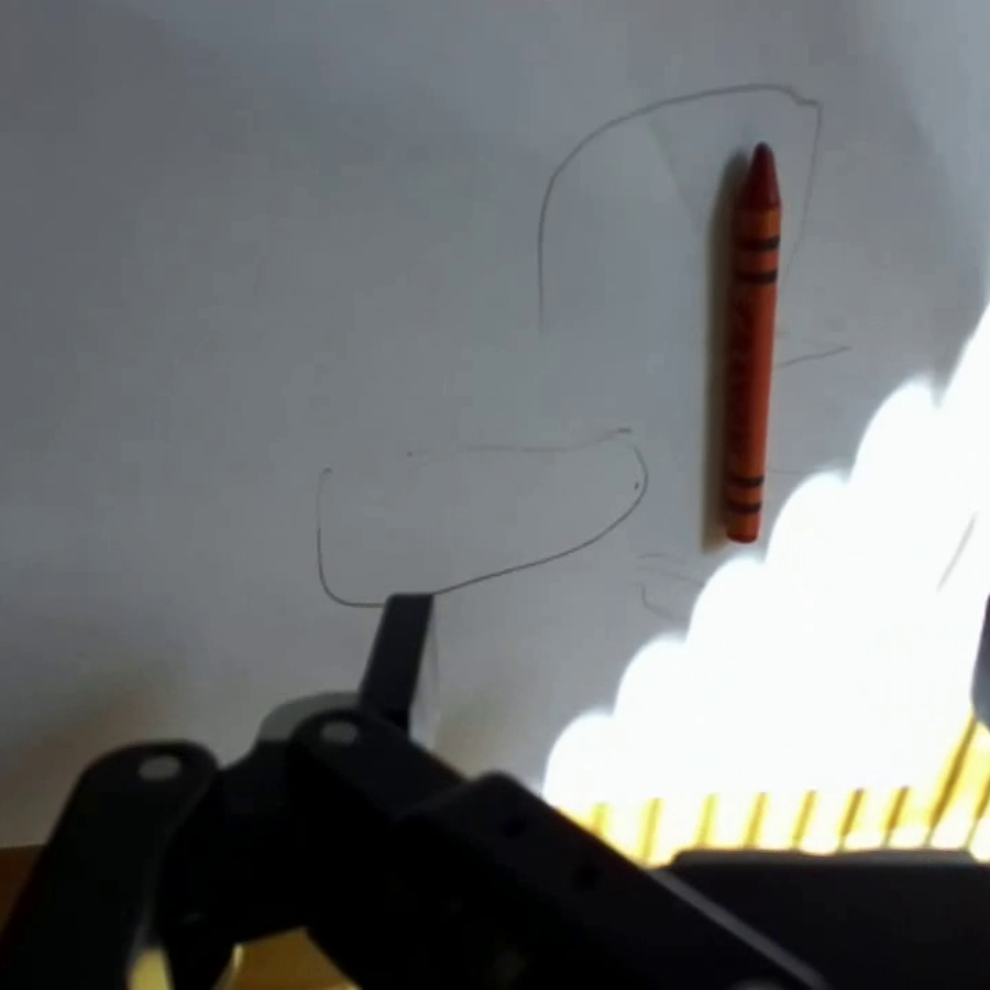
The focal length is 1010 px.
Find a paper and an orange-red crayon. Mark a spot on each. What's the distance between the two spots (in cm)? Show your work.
Paper: at (270, 334), depth ≈ 18.2 cm
Orange-red crayon: at (758, 201), depth ≈ 18.9 cm
Gap across the image ≈ 9.3 cm
Depth gap = 18.9 - 18.2 = 0.7 cm
Total distance = √(gap across the image² + depth gap²) = √(9.3² + 0.7²) = 9.3 cm
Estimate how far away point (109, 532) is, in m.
0.192
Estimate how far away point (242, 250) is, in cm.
17.4
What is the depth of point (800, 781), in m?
0.273
